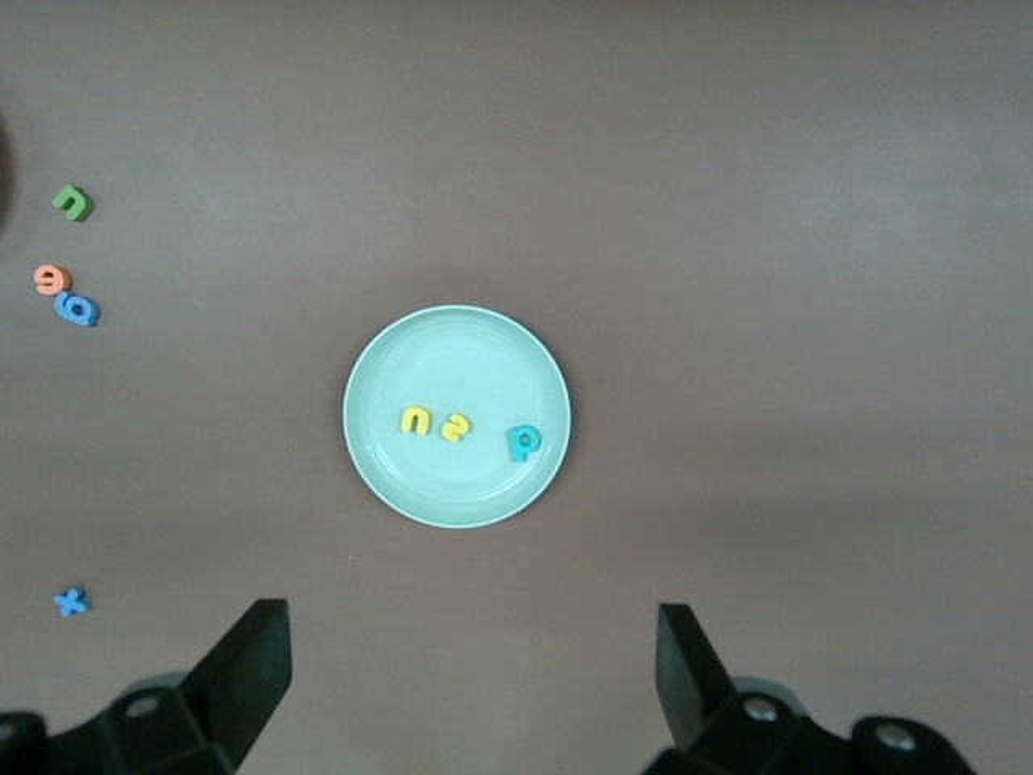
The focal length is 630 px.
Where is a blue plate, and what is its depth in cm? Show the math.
Pixel: (472, 364)
Edges: (406, 316), (506, 516)
Span in pixels = √((506 − 406)² + (516 − 316)²) = 224 px
True span ≈ 19.8 cm
Distance = focal length × true span ÷ span in pixels = 630 × 19.8 ÷ 224 = 55.7 cm
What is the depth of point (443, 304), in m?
0.56
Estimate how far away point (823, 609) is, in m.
0.60
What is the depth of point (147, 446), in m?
0.58
